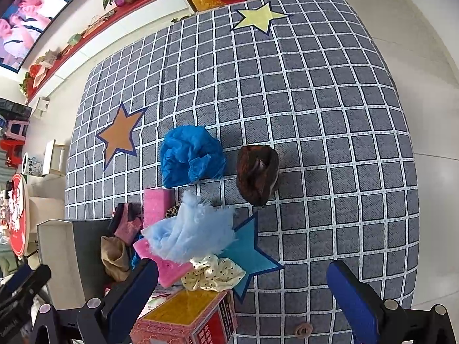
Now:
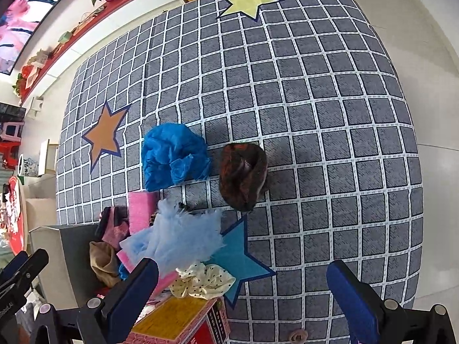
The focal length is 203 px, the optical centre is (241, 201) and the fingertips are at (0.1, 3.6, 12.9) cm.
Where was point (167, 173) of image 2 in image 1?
[185, 172]
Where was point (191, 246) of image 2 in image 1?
[208, 237]
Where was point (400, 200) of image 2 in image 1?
[397, 200]
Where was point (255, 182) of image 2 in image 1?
[268, 180]
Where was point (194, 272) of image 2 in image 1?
[209, 262]
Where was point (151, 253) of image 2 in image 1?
[173, 239]
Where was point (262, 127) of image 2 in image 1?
[273, 133]
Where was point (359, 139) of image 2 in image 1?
[360, 145]
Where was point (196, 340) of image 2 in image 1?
[209, 328]
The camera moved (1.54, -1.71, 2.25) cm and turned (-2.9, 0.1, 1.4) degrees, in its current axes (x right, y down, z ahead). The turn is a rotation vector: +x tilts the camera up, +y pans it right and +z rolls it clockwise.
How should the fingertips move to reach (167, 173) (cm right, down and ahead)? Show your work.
Match in image 1: (185, 172)
Lens distortion: too large to triangulate
Depth ~ 24.9 cm
Right of the camera ~ -9.5 cm
Down from the camera ~ -3.6 cm
Offset = (right, down, depth) - fingertips = (-9.5, -3.6, 24.9) - (0.1, 3.6, 12.9) = (-9.6, -7.2, 12.0) cm
Is that point where the fingertips would close? no
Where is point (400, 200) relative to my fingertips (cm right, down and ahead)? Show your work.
Match in image 1: (397, 200)
Lens distortion: too large to triangulate
Depth ~ 20.3 cm
Right of the camera ~ 20.6 cm
Down from the camera ~ -0.1 cm
Offset = (right, down, depth) - fingertips = (20.6, -0.1, 20.3) - (0.1, 3.6, 12.9) = (20.5, -3.7, 7.4) cm
Is that point where the fingertips would close? no
